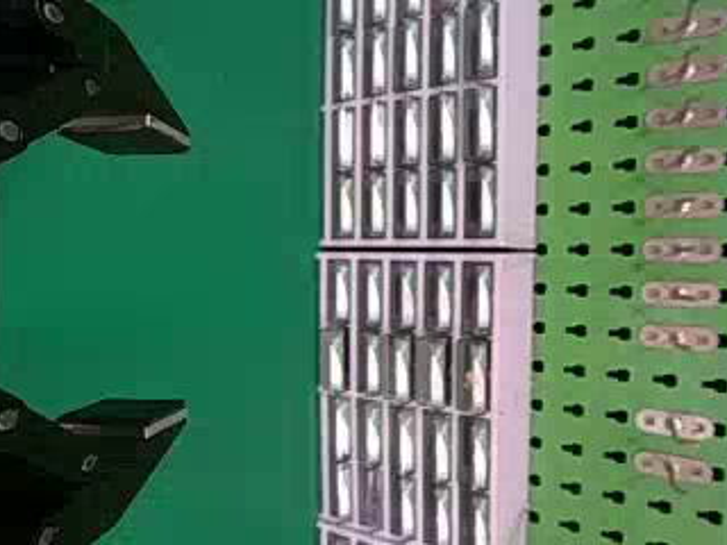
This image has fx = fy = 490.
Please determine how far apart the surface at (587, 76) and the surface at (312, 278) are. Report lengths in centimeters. My estimate is 40.6 cm.
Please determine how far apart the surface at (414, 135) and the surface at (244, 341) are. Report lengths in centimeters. My estimate is 27.7 cm.
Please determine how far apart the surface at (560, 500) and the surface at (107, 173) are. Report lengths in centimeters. My estimate is 60.4 cm.
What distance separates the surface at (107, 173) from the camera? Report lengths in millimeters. Somewhere near 379 mm.
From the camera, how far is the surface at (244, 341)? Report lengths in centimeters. The surface at (244, 341) sits about 49.7 cm away.
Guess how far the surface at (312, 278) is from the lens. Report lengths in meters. It's about 0.578 m away.
